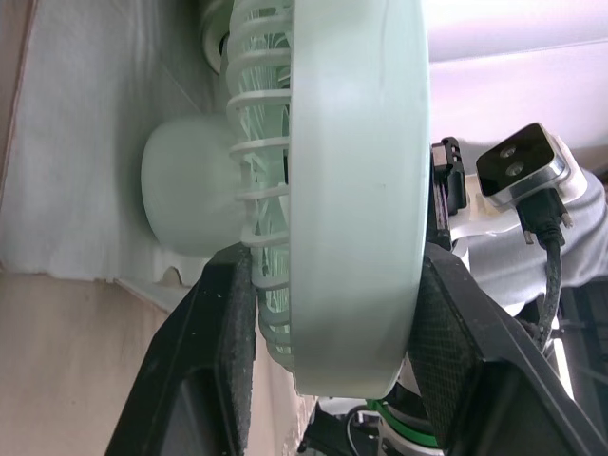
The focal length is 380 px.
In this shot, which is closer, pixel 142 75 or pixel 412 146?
pixel 412 146

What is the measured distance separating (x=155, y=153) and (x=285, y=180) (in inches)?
2.58

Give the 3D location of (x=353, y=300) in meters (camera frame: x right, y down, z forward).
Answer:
(0.009, 0.013, 0.068)

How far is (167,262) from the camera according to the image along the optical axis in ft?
0.446

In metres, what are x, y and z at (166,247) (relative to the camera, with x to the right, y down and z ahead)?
(-0.048, 0.007, 0.131)

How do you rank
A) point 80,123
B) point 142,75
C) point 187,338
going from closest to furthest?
1. point 187,338
2. point 80,123
3. point 142,75

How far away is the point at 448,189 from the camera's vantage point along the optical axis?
0.207 m

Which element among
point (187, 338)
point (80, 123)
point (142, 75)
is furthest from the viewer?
point (142, 75)

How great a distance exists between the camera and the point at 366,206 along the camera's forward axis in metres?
0.063

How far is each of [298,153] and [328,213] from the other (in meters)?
0.011

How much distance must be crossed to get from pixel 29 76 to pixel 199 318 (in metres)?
0.069

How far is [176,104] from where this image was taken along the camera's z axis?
0.495 ft

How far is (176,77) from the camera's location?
0.153 m

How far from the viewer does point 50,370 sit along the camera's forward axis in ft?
0.281

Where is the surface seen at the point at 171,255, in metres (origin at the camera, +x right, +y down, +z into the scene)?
(-0.049, 0.010, 0.139)

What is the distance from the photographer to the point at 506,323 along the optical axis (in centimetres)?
6.1

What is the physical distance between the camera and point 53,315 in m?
0.087

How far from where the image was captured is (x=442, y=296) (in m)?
0.065

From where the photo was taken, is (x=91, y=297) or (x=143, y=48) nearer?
(x=91, y=297)

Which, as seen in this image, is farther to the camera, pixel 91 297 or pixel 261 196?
pixel 91 297

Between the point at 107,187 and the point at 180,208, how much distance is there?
0.072 feet

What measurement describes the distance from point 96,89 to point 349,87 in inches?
3.16

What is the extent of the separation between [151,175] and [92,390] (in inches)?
2.50
